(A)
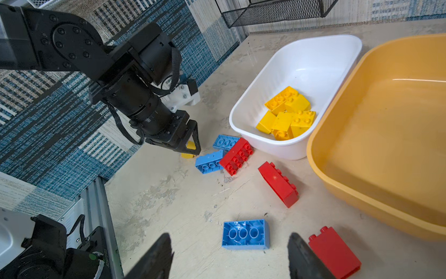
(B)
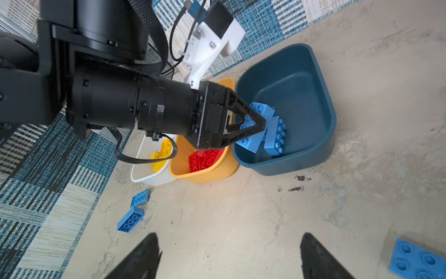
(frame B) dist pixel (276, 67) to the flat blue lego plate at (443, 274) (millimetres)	373
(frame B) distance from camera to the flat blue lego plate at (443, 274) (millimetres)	154
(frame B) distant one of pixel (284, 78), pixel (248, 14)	pixel (248, 14)
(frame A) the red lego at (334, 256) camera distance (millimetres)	181
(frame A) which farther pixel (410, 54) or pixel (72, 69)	pixel (410, 54)
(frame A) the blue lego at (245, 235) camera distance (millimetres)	259
